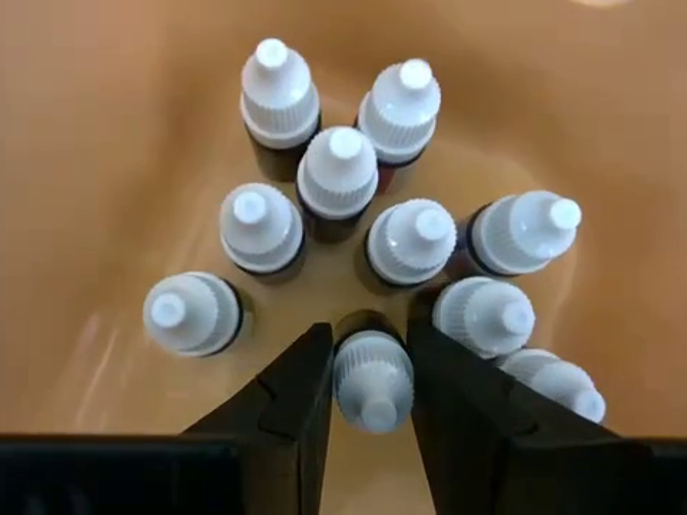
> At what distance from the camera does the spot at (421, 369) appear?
9.0 cm
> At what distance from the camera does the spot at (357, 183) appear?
9.3 cm
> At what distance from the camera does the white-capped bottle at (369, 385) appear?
8.8 cm
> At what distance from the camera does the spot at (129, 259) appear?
12.2 cm
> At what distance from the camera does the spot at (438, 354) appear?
8.6 cm
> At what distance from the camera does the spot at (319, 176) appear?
9.2 cm
